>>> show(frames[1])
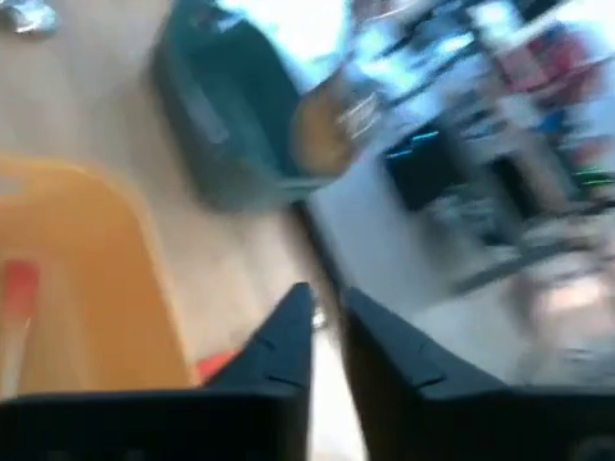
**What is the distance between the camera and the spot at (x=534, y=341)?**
12.0 feet

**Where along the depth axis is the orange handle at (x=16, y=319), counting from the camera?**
0.7 feet

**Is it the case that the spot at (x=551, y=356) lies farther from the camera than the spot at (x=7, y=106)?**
yes

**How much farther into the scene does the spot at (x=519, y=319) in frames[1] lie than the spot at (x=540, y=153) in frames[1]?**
2.7 feet

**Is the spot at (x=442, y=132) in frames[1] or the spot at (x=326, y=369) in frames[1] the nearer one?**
the spot at (x=326, y=369) in frames[1]

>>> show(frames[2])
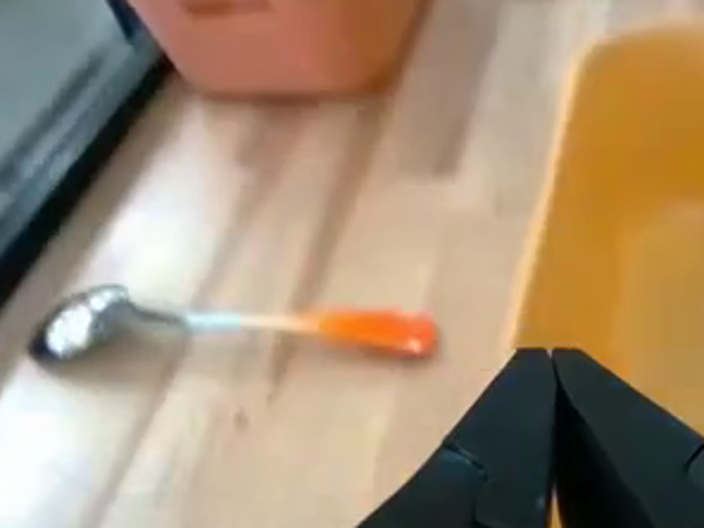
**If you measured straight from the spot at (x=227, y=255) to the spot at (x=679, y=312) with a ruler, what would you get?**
0.6 feet

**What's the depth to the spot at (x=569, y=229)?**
0.7 feet

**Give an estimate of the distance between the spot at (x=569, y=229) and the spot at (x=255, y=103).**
0.8 feet

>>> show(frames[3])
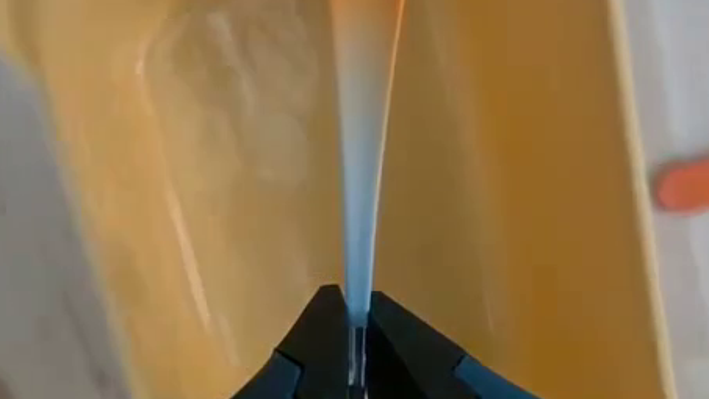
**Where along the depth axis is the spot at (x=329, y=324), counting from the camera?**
0.3 feet

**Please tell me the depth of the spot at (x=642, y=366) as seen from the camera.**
0.6 feet

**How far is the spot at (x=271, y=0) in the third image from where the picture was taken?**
0.6 feet

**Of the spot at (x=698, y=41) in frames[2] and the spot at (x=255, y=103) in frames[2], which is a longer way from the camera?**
the spot at (x=255, y=103) in frames[2]

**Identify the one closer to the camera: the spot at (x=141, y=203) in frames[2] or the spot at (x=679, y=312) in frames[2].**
the spot at (x=679, y=312) in frames[2]

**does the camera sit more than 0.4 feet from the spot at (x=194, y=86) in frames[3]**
yes

